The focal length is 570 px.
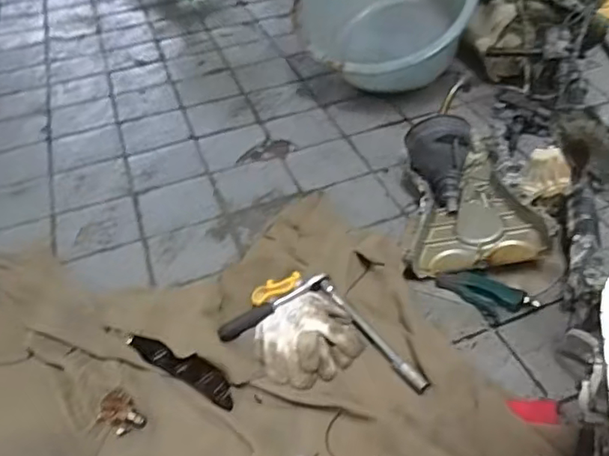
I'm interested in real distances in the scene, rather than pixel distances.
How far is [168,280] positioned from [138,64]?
0.841m

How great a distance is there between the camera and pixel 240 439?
0.742 metres

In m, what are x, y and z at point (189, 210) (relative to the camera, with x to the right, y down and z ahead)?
(-0.210, -0.031, 1.125)

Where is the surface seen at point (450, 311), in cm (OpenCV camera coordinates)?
(22.3, 12.7, 83.9)

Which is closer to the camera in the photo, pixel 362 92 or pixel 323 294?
pixel 323 294

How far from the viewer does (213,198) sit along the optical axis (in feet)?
3.746

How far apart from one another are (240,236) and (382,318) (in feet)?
1.115

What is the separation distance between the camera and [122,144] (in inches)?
51.25

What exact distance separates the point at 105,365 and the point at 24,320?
0.164m

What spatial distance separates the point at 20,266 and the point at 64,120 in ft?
1.716

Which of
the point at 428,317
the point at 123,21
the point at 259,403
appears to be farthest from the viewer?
the point at 123,21

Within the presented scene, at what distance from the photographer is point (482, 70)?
128.4 centimetres

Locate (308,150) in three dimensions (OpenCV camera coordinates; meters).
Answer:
(0.015, -0.160, 1.219)

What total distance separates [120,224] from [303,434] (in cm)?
58.6

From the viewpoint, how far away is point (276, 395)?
78.2 cm

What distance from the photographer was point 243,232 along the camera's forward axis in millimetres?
1058

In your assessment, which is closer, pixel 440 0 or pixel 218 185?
pixel 218 185

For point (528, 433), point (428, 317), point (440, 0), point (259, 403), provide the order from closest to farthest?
point (528, 433), point (259, 403), point (428, 317), point (440, 0)

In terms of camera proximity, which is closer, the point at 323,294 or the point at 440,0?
the point at 323,294

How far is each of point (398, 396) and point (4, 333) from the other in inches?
23.33

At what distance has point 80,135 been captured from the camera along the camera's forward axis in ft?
4.427

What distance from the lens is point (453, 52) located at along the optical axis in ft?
4.224

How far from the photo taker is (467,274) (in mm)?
880
